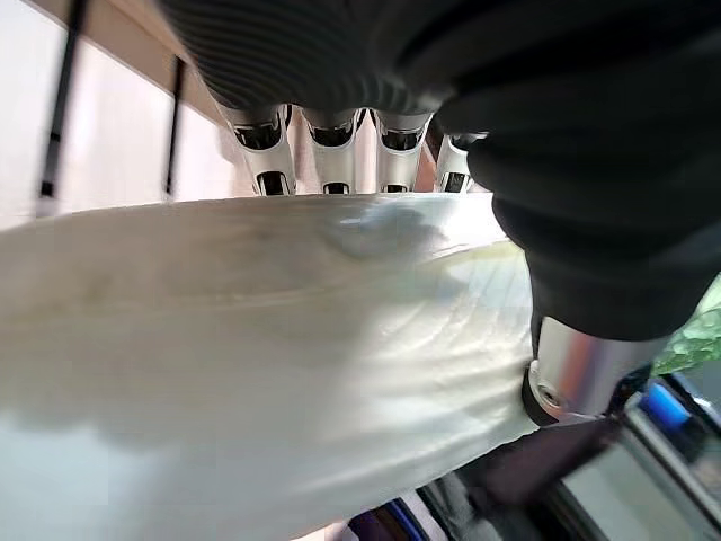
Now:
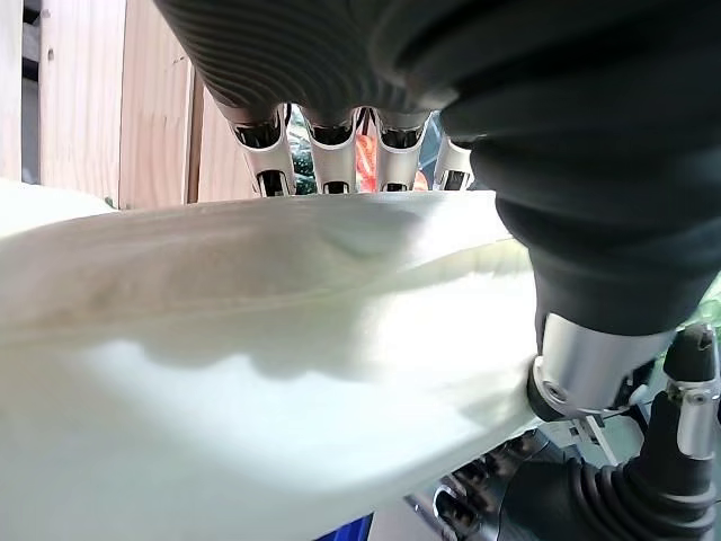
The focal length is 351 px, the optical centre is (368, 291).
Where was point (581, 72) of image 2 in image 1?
on the gripper
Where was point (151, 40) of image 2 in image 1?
hidden
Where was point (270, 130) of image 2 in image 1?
on the gripper
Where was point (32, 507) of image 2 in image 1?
out of view
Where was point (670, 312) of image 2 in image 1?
on the gripper
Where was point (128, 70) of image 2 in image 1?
hidden
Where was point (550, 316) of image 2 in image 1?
on the gripper
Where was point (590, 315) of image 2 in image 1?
on the gripper
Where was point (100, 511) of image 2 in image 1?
out of view
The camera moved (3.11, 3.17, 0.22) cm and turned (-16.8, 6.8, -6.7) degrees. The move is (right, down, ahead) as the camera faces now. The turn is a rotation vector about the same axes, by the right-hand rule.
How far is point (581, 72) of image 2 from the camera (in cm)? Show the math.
In image 1: it moves with the camera, so can't triangulate
Depth by eye ≈ 3.8 cm
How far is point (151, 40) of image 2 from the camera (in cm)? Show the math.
In image 1: hidden, so can't triangulate
Depth by eye ≈ 24.1 cm
